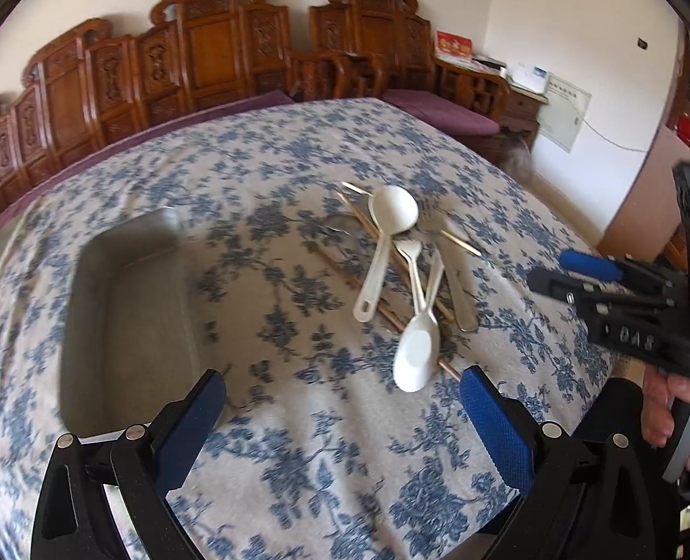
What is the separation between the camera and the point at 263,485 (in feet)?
0.479

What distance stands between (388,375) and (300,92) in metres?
1.161

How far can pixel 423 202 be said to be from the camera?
0.354m

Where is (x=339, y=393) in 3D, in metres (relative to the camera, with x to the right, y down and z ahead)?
(-0.004, 0.080, 0.194)

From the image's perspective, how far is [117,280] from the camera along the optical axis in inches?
9.43

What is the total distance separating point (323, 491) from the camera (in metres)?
0.148

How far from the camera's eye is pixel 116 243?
0.753 feet

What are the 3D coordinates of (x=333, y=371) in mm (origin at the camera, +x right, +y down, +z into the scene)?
(-8, 67, 205)

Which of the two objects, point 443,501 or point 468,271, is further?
point 468,271

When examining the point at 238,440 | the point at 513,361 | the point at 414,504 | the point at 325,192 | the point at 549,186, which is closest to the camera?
the point at 414,504

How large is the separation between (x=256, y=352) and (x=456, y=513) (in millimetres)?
191

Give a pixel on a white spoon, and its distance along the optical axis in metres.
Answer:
[415,350], 0.201 metres

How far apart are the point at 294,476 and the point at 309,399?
0.057 meters

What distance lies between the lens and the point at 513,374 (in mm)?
207

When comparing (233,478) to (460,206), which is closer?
(233,478)

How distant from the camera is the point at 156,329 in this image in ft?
0.697

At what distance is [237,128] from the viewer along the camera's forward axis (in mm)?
511

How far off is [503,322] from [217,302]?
0.263m

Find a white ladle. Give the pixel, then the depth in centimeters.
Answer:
(392, 214), 31.0 centimeters

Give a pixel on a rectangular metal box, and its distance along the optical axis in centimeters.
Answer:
(122,298), 22.8 centimeters
